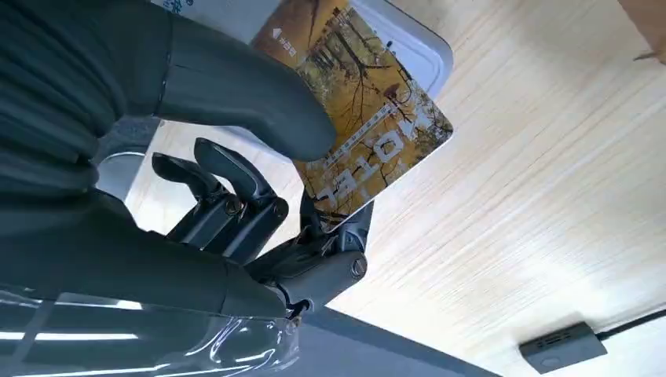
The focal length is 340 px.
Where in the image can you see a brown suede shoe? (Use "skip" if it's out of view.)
skip
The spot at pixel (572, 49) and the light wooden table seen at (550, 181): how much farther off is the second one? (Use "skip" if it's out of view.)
It's 4.9 cm farther away.
